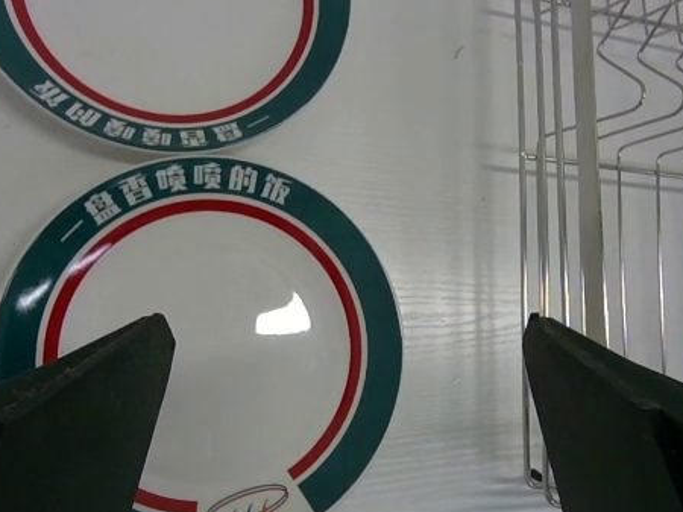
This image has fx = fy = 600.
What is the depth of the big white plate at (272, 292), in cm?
29.8
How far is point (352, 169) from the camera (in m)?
0.345
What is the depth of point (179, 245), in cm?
30.8
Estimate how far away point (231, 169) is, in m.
0.311
